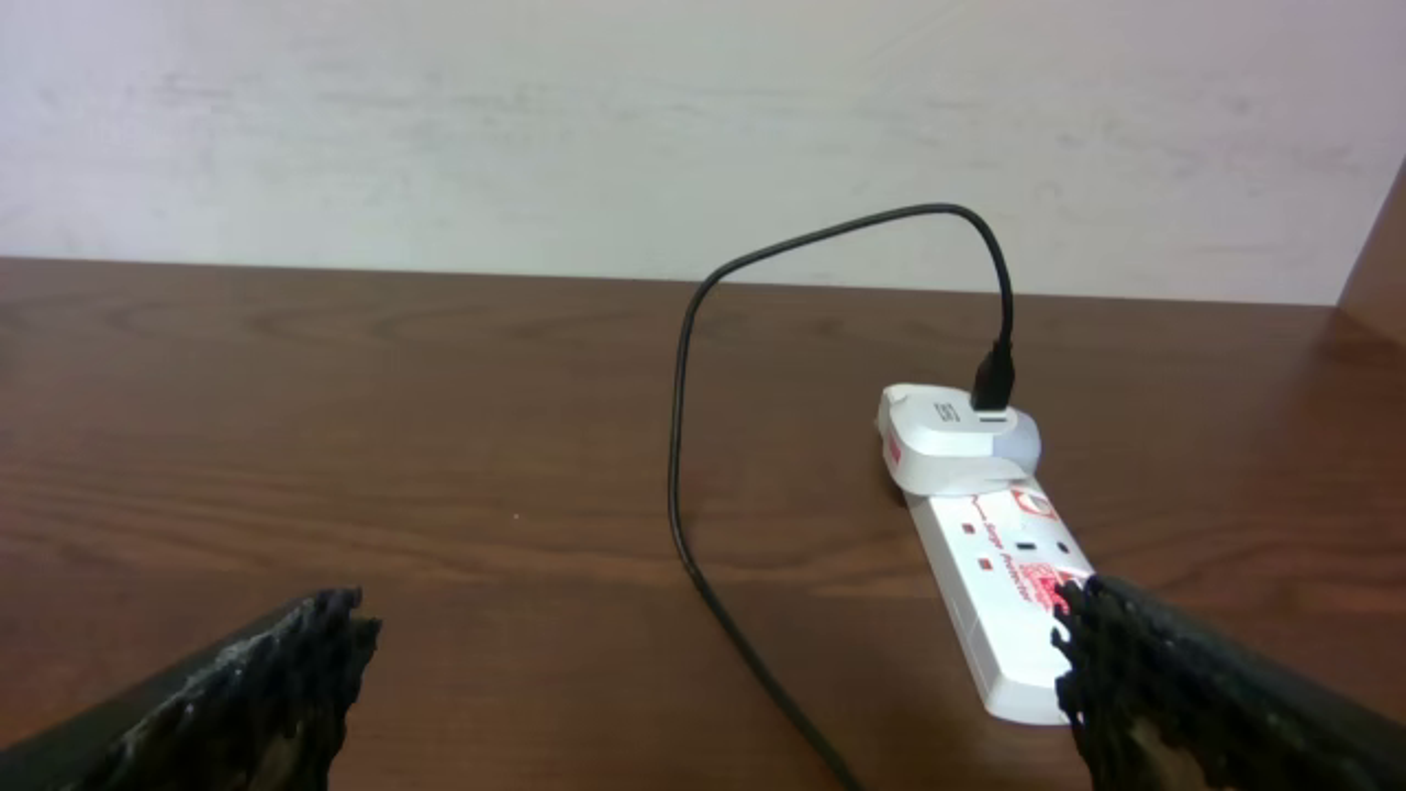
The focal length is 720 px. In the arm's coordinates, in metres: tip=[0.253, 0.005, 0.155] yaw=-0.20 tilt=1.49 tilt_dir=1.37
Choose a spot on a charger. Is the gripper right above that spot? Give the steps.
Charger: at (954, 447)
Spot straight below the gripper: below the image
Offset right in the image ≈ 0.121 m
Offset up in the image ≈ 0.213 m
Image right, in the arm's axes = (cos(yaw), sin(yaw)) = (cos(-0.20), sin(-0.20)) = (0.980, -0.199)
Image up, in the arm's axes = (-sin(yaw), cos(yaw)) = (0.199, 0.980)
Move = offset right × image right + offset up × image up = 0.121 × (0.980, -0.199) + 0.213 × (0.199, 0.980) = (0.161, 0.185) m
Target = tip + move = (0.253, 0.005) + (0.161, 0.185) = (0.414, 0.190) m
Distance to move = √(0.161² + 0.185²) = 0.245 m
Lined up (within 0.02 m)? 0.245 ≥ 0.02, so no
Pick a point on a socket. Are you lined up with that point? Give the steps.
Socket: at (998, 581)
Spot straight below the gripper: below the image
Offset right in the image ≈ 0.128 m
Offset up in the image ≈ 0.155 m
Image right, in the arm's axes = (cos(yaw), sin(yaw)) = (cos(-0.20), sin(-0.20)) = (0.980, -0.199)
Image up, in the arm's axes = (-sin(yaw), cos(yaw)) = (0.199, 0.980)
Move = offset right × image right + offset up × image up = 0.128 × (0.980, -0.199) + 0.155 × (0.199, 0.980) = (0.156, 0.126) m
Target = tip + move = (0.253, 0.005) + (0.156, 0.126) = (0.409, 0.131) m
Distance to move = √(0.156² + 0.126²) = 0.201 m
Lined up (within 0.02 m)? 0.201 ≥ 0.02, so no
